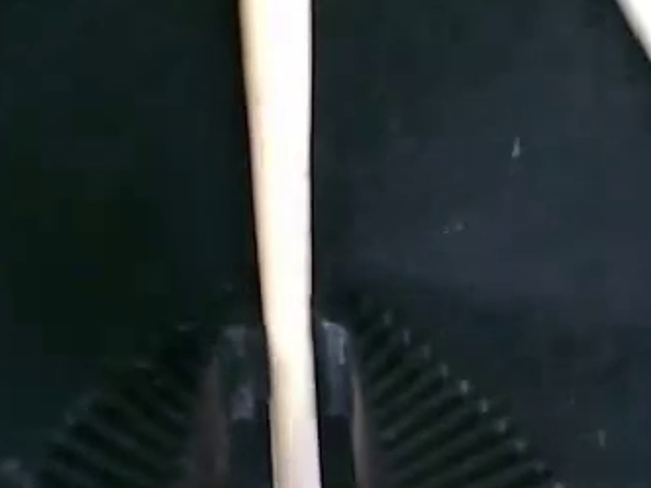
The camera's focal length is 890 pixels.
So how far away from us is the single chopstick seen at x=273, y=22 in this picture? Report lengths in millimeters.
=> 105 millimeters
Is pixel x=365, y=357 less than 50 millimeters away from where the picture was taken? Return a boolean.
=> false
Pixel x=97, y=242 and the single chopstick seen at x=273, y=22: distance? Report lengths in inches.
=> 1.6 inches
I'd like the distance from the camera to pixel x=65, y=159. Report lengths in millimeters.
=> 116 millimeters
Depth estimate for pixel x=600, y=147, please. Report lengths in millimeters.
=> 114 millimeters
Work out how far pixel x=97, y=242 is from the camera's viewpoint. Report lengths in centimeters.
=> 12.2 centimeters
